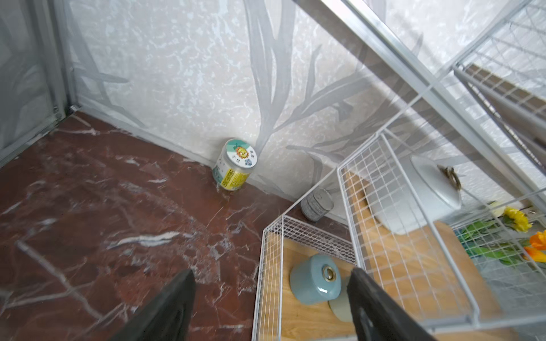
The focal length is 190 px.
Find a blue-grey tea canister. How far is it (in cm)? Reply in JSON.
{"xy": [315, 281], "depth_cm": 34.7}
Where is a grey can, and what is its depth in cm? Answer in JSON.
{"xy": [317, 204], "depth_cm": 52.0}
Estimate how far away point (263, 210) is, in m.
0.484
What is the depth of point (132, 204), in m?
0.336
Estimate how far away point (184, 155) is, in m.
0.449
